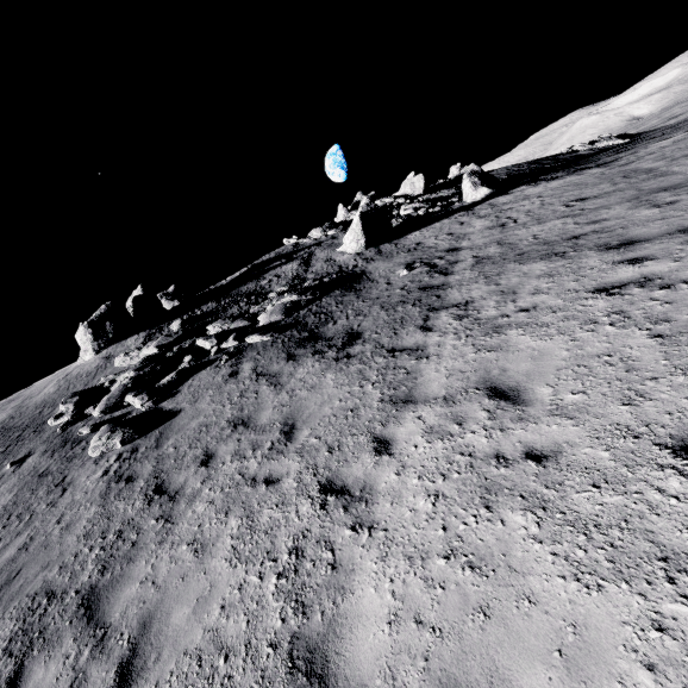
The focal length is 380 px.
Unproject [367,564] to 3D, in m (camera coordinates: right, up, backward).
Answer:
(0.25, -2.41, -4.16)

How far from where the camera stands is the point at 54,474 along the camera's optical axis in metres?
10.1

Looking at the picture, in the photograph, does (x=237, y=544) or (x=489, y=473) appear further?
(x=237, y=544)

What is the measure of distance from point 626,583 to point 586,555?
33 cm

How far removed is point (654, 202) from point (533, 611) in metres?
10.9

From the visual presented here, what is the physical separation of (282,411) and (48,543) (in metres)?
5.26

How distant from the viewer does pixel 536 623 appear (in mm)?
2919

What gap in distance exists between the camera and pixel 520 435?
15.5 ft

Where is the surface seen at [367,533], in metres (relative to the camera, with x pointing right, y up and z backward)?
(0.27, -2.27, -4.55)

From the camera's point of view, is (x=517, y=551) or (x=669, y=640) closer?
(x=669, y=640)

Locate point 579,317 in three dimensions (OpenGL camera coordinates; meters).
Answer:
(3.88, 0.44, -6.47)

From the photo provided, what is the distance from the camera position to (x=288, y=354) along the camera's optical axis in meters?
11.6

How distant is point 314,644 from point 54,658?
4005 millimetres

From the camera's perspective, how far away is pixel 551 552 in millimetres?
3321

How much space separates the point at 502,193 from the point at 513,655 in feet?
83.1

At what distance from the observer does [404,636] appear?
3.32 m

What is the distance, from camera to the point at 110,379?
15.0 m

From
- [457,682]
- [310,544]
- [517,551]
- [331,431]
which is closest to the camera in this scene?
[457,682]

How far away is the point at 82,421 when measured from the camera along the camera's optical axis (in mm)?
12853

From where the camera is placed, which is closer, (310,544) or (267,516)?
(310,544)

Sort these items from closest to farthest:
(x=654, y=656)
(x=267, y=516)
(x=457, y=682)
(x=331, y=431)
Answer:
(x=654, y=656)
(x=457, y=682)
(x=267, y=516)
(x=331, y=431)

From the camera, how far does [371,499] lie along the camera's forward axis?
5040mm

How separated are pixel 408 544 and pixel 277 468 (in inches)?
122
